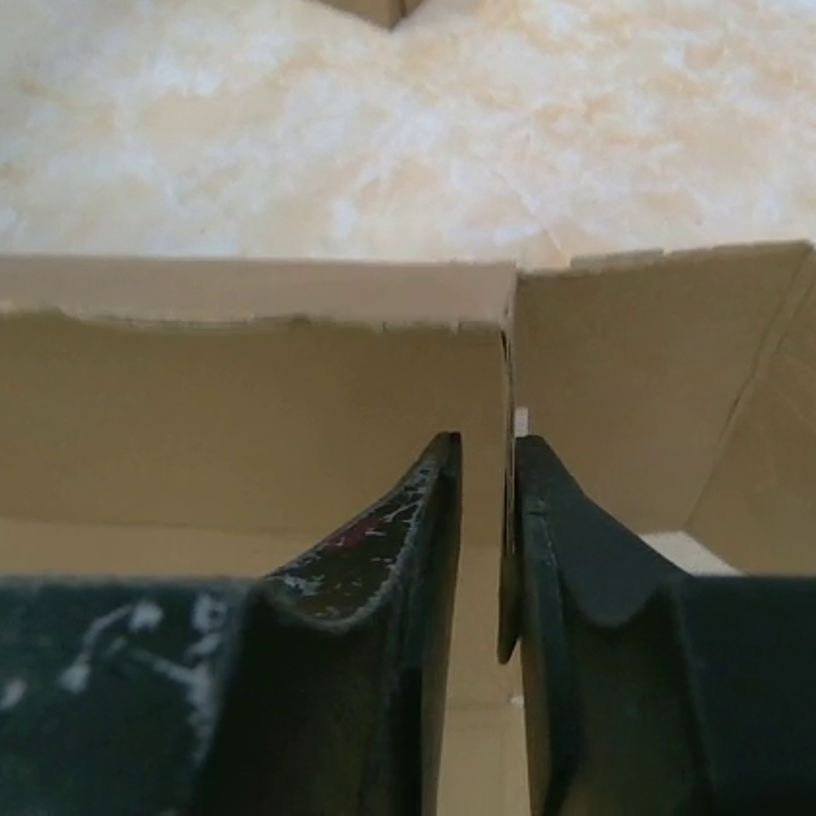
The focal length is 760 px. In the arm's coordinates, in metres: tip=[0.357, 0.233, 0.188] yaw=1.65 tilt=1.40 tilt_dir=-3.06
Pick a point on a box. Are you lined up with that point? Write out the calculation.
Box: at (797, 468)
Going straight down, the gripper lands at: (496, 628)
Error right in the picture: about 0.088 m
Error up in the picture: about 0.024 m
Picture right, in the arm's axes = (cos(yaw), sin(yaw)) = (cos(1.65), sin(1.65)) = (-0.079, 0.997)
Picture up, in the arm's axes = (-sin(yaw), cos(yaw)) = (-0.997, -0.079)
Move = error right * picture right + error up * picture up = 0.088 * (-0.079, 0.997) + 0.024 * (-0.997, -0.079) = (-0.031, 0.086) m
New position = tip + move = (0.357, 0.233) + (-0.031, 0.086) = (0.326, 0.319) m
Length of the move = sqrt((-0.031)^2 + 0.086^2) = 0.091 m
Lined up (within 0.02 m)? 0.091 >= 0.02, so no
